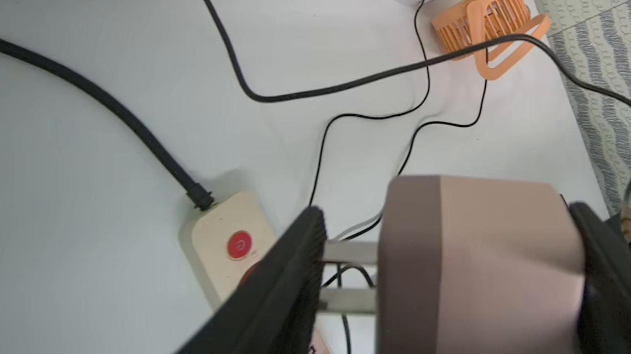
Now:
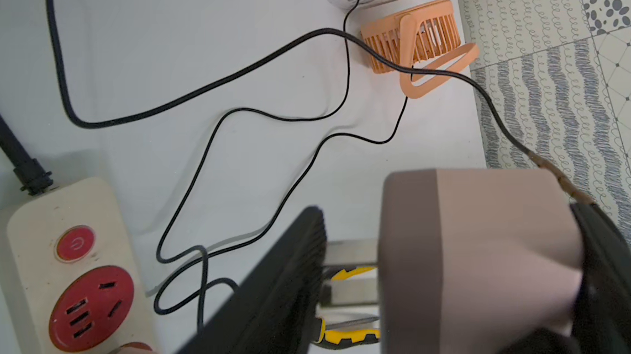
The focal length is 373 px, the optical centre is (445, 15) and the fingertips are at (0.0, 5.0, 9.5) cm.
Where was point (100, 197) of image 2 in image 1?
[249, 206]
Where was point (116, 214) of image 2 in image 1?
[263, 218]
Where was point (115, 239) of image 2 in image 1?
[266, 238]
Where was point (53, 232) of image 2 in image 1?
[222, 238]
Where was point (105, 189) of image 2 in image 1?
[252, 200]
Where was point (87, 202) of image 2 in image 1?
[241, 212]
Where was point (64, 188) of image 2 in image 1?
[223, 203]
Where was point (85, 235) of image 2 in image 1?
[245, 238]
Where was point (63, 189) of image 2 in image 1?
[222, 204]
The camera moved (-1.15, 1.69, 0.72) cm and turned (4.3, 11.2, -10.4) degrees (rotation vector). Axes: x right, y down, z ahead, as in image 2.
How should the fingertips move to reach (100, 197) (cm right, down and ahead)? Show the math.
Same point in image 1: (249, 206)
Lens distortion: small, but non-square pixels can throw off triangulation
Depth by eye: about 22.9 cm
Right of the camera: about -21.2 cm
Down from the camera: about 10.5 cm
From the fingertips = (right, down, depth) - fingertips = (-21.2, 10.5, 22.9) - (0.0, 5.0, 9.5) = (-21.2, 5.5, 13.4) cm
Between the fingers? no
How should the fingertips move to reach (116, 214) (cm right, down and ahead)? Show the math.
Same point in image 1: (263, 218)
Lens distortion: small, but non-square pixels can throw off triangulation
Depth by eye: about 23.3 cm
Right of the camera: about -20.6 cm
Down from the camera: about 11.7 cm
From the fingertips = (right, down, depth) - fingertips = (-20.6, 11.7, 23.3) - (0.0, 5.0, 9.5) = (-20.6, 6.7, 13.8) cm
Between the fingers? no
